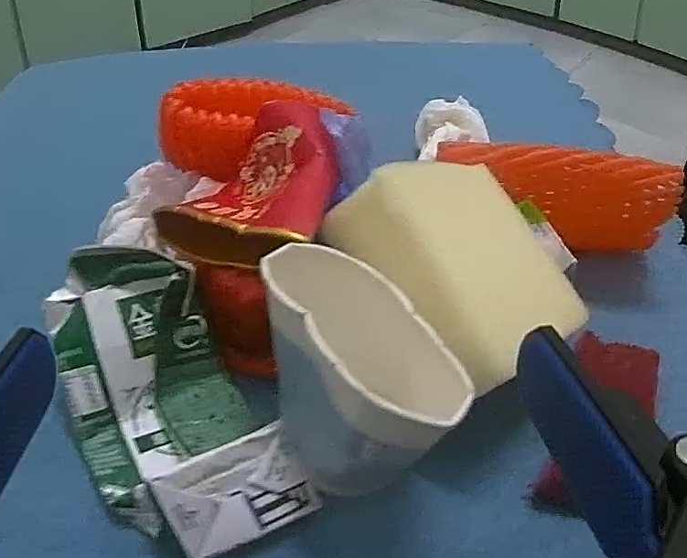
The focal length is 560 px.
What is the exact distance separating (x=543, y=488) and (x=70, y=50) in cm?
172.6

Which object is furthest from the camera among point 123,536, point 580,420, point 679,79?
point 679,79

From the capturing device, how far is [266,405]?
230 millimetres

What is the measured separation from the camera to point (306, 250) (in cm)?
19.9

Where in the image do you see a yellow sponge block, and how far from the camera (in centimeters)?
(459,249), 21.8 centimeters

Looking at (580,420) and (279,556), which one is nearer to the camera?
(580,420)

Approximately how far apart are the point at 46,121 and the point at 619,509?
0.467 m

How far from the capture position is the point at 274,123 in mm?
253

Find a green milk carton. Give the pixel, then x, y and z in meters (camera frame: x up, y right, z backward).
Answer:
(157, 386), at (-0.047, -0.077, -0.225)

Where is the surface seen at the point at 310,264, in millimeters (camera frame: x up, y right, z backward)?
(5, -12, -197)

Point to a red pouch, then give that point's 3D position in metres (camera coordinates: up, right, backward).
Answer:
(267, 185), at (0.043, -0.035, -0.252)

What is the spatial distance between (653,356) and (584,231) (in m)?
0.078

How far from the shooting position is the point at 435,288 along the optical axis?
210 mm

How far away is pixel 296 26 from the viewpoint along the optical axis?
2.002 metres

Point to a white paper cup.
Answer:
(359, 386)

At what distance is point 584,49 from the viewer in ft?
6.239

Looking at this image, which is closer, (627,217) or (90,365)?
(90,365)

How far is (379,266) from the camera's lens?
222 millimetres

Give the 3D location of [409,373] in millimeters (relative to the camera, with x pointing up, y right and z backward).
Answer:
(-30, 21, -174)

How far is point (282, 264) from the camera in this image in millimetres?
197

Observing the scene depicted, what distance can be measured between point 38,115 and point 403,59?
335 mm
